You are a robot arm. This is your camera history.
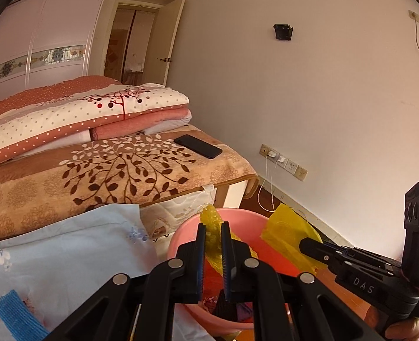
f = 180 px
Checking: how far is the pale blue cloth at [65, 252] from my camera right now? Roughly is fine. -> 20 cm.
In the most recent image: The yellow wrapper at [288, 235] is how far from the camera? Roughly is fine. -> 19 cm.
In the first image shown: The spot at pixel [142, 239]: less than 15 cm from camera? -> Nope.
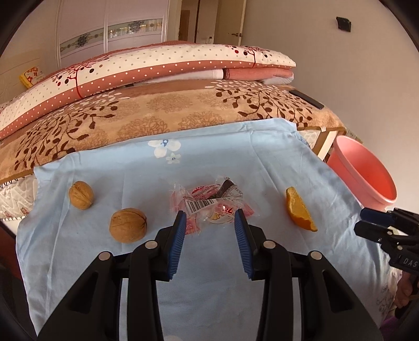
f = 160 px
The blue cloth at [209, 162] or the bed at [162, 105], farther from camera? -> The bed.
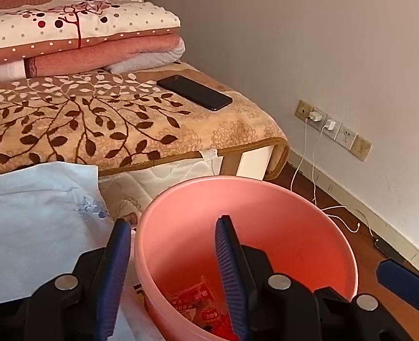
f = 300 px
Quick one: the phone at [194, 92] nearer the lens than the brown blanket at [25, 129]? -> Nope.
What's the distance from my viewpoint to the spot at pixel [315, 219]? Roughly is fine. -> 34 cm.
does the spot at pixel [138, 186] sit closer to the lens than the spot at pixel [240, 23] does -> Yep.
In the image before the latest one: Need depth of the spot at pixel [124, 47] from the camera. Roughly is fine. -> 151 cm.
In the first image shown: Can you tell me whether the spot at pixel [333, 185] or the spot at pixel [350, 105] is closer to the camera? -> The spot at pixel [350, 105].
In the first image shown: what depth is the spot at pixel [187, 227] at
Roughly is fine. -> 28 cm.
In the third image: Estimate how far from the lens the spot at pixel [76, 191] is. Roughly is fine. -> 32 cm.
